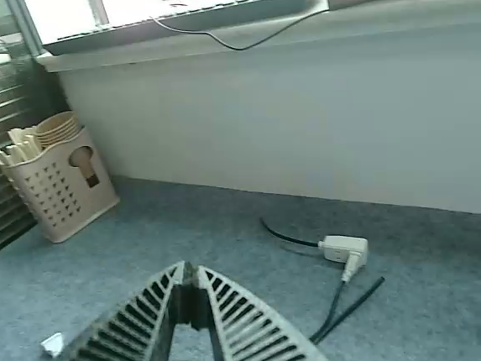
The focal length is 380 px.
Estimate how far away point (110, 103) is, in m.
0.72
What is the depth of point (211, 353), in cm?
39.3
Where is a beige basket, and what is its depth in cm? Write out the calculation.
Location: (57, 175)
Opposite edges: (28, 207), (104, 168)
Size in pixels = √((104 - 28)² + (207 - 168)²) = 85 px
Physical size ≈ 14.7 cm
Distance from the camera = focal length · physical size / size in pixels = 380 · 14.7 / 85 = 65.7 cm
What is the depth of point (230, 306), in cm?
10.2
